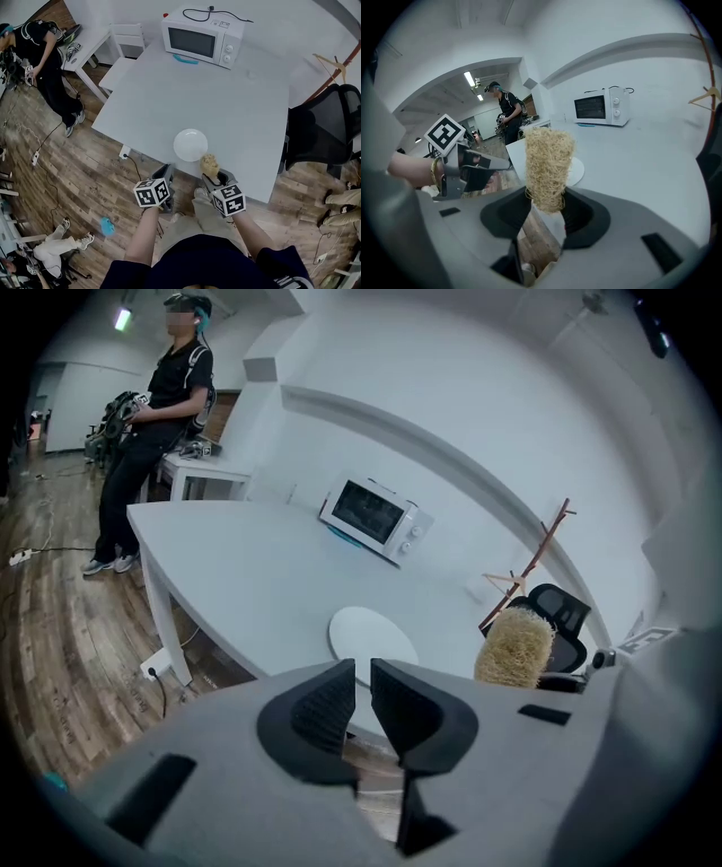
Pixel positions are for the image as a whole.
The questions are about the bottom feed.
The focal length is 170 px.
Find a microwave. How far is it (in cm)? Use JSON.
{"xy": [373, 518], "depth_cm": 67.2}
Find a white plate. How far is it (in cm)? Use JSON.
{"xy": [369, 629], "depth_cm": 26.3}
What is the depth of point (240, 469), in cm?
87.4
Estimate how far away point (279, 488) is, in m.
0.888
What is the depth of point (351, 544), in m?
0.672
